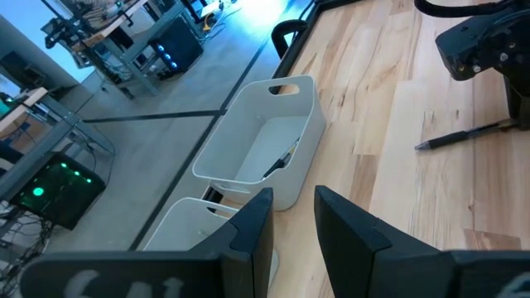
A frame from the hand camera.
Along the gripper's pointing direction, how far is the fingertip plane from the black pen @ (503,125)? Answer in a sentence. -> The approach depth from the fingertips to the black pen @ (503,125) is about 198 millimetres.
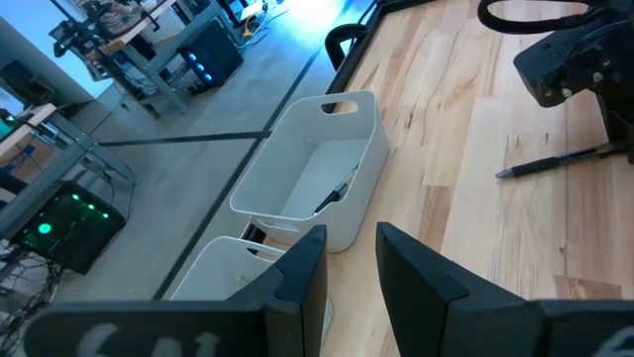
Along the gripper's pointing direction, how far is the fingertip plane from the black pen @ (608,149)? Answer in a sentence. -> The approach depth from the fingertips to the black pen @ (608,149) is about 195 millimetres.
